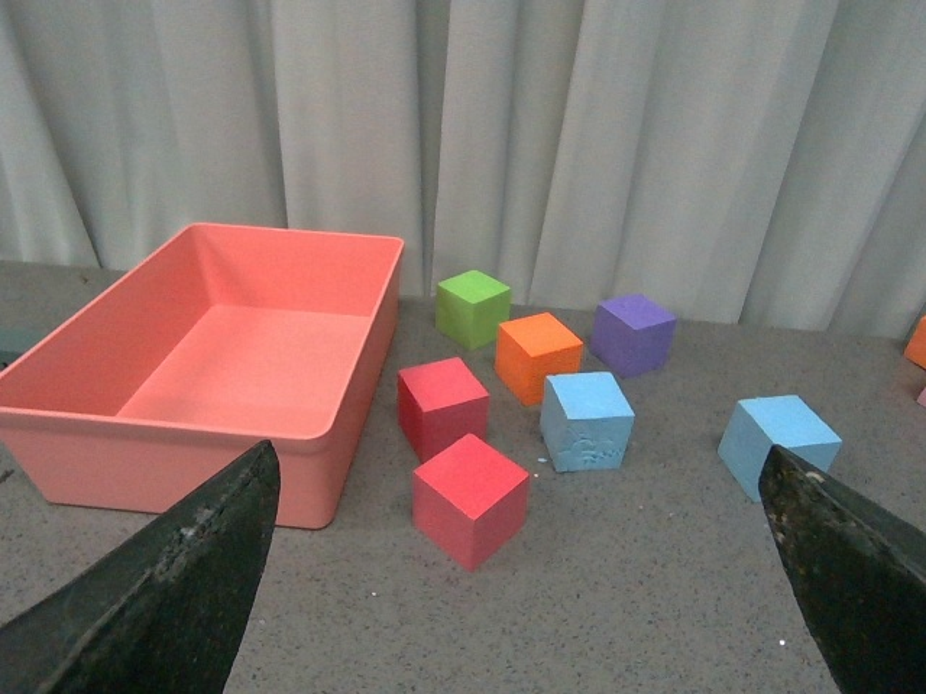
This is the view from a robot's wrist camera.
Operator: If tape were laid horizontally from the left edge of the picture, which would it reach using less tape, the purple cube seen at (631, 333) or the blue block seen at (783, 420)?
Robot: the purple cube
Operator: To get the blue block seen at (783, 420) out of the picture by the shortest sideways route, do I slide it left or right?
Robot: right
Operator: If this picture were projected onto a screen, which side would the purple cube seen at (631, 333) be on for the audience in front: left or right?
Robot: right
